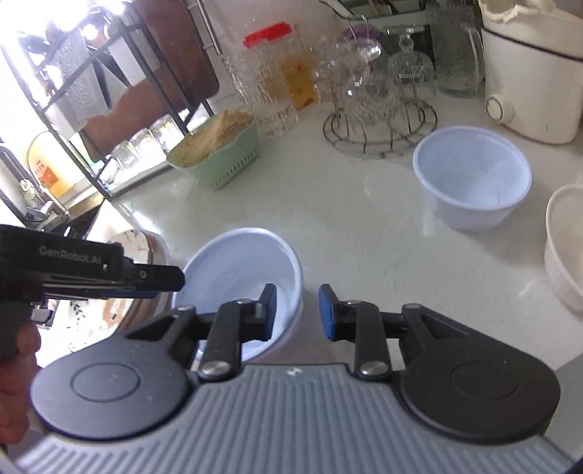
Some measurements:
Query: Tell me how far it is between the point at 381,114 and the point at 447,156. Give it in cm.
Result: Measured point to point, the point at 381,114 and the point at 447,156 are 8.4cm apart.
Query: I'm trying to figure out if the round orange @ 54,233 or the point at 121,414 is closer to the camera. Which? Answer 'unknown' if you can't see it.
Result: unknown
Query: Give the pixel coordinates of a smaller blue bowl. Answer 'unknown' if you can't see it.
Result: 474,182
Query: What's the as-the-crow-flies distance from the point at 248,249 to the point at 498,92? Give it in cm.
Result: The 3D distance between the point at 248,249 and the point at 498,92 comes to 36.2cm.
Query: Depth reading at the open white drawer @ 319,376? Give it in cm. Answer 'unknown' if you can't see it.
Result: unknown
